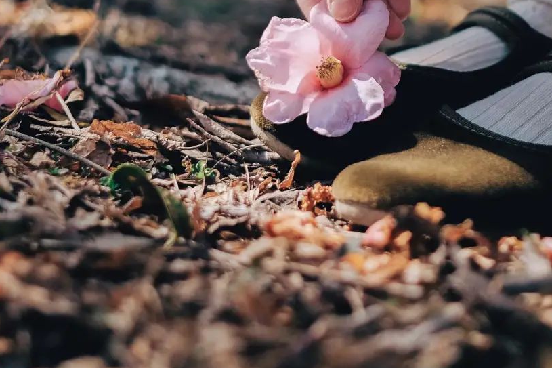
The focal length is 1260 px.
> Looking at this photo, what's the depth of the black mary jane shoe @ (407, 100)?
Approx. 748 mm.
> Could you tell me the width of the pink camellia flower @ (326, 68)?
Approx. 77 mm.
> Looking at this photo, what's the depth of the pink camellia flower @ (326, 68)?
Approx. 711 mm.
